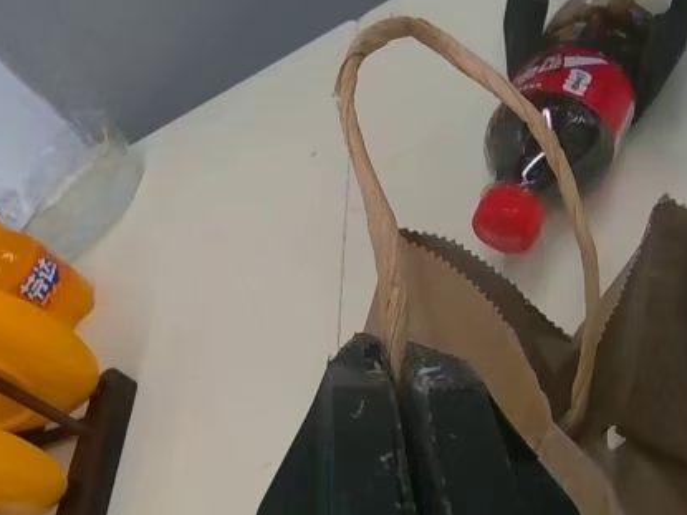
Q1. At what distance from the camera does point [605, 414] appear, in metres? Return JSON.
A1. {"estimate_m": 0.225}

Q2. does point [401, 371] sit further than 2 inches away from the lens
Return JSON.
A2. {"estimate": true}

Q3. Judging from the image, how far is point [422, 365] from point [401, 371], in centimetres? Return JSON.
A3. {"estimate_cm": 0.4}

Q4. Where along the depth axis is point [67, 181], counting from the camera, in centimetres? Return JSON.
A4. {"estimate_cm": 66.4}

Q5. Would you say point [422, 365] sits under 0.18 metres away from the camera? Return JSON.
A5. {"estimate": true}

